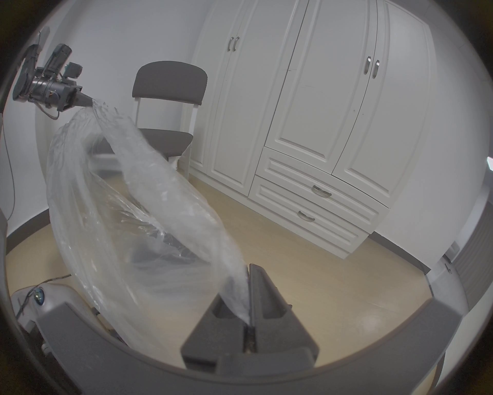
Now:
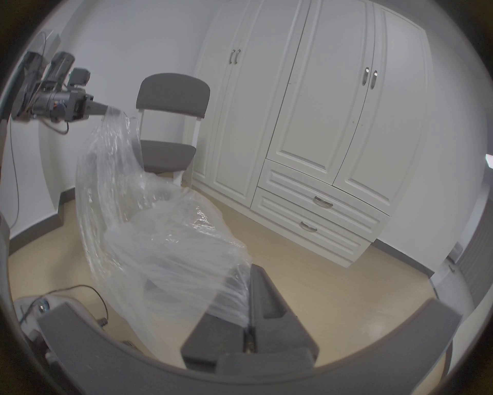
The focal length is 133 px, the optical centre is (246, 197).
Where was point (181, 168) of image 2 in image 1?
[176, 154]
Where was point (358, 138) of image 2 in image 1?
[359, 128]
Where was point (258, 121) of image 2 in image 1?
[257, 108]
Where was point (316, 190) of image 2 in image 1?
[315, 179]
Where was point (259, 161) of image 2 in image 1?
[257, 149]
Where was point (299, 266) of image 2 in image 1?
[296, 255]
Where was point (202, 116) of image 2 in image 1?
[200, 103]
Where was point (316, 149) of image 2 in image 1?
[316, 138]
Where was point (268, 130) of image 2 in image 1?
[267, 117]
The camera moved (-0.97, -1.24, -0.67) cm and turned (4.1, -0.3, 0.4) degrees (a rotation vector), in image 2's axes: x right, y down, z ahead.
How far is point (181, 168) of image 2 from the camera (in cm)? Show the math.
Match in image 1: (176, 154)
Lens distortion: too large to triangulate
Estimated depth ≈ 37.8 cm
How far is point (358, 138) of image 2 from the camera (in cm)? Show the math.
Match in image 1: (359, 128)
Lens distortion: too large to triangulate
Estimated depth ≈ 49.3 cm
